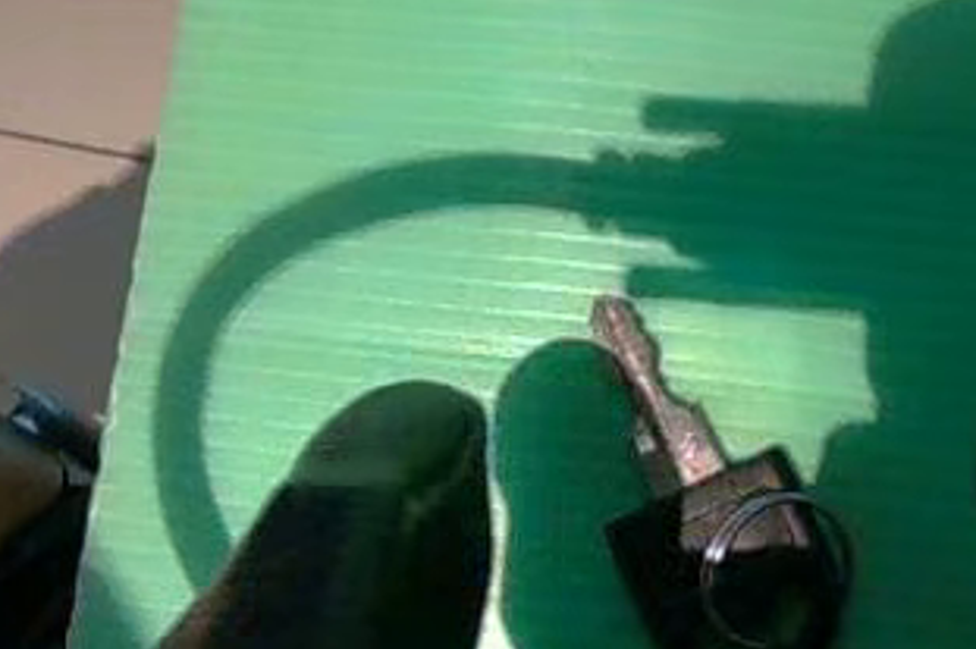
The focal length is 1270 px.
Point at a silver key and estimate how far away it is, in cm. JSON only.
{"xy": [679, 453], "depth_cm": 13.1}
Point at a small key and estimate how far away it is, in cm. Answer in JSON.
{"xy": [735, 562], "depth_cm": 12.6}
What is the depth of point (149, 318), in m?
0.14
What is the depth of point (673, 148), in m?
0.14
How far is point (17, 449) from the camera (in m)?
0.36
